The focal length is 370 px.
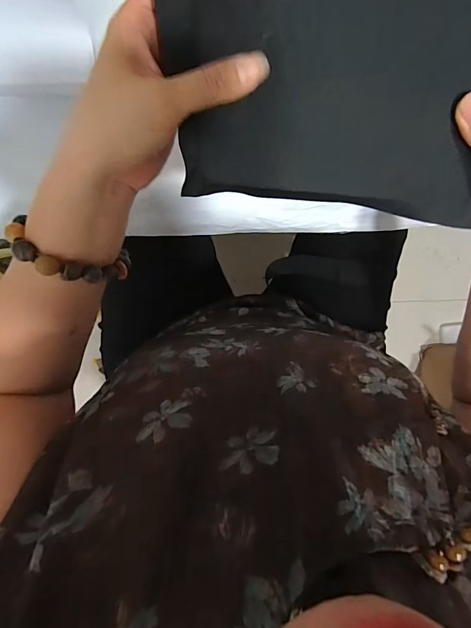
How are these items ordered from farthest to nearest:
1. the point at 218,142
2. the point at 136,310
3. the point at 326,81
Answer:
1. the point at 136,310
2. the point at 218,142
3. the point at 326,81

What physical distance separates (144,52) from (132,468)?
237mm

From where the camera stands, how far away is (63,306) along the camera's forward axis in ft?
0.951

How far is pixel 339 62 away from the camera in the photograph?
20.8 centimetres

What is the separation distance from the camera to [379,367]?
0.289 meters

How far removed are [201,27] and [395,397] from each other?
0.268 metres

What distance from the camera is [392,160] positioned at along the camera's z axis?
230mm

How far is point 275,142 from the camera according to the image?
0.240 m

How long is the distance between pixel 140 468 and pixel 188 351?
96mm

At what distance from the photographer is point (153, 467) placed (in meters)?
0.224

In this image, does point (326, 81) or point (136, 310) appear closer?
point (326, 81)

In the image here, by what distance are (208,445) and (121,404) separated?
7.1cm

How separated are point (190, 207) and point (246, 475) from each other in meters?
0.302

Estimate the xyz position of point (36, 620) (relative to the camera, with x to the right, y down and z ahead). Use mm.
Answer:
(-80, 122, 169)

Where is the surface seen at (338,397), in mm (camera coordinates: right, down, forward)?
(73, 56, 263)

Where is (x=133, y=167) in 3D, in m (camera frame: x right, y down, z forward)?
(-0.060, -0.088, 0.216)

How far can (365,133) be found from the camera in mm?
228

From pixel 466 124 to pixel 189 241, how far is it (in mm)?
426

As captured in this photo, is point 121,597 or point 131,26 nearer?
point 121,597

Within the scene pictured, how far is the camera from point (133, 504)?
210mm

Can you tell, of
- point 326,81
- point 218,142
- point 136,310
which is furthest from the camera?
point 136,310

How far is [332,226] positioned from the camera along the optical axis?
0.461 meters

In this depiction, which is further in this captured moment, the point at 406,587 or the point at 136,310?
the point at 136,310
